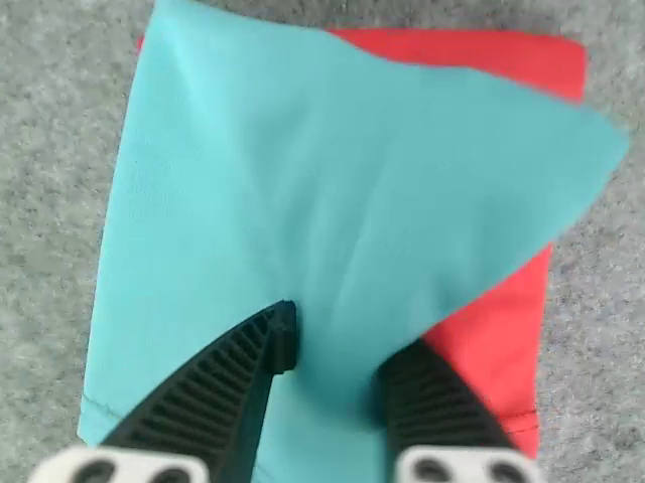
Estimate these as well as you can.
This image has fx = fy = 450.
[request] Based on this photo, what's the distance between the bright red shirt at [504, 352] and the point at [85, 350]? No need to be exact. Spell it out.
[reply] seventeen centimetres
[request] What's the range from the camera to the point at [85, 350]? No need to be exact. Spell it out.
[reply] nineteen centimetres
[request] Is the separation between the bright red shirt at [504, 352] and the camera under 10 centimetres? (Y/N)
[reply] N
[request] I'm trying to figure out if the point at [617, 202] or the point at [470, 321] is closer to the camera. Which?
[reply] the point at [470, 321]
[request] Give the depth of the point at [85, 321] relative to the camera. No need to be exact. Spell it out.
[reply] nineteen centimetres
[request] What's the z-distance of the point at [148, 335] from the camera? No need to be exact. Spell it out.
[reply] sixteen centimetres
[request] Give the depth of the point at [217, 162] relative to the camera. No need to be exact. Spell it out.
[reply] fifteen centimetres
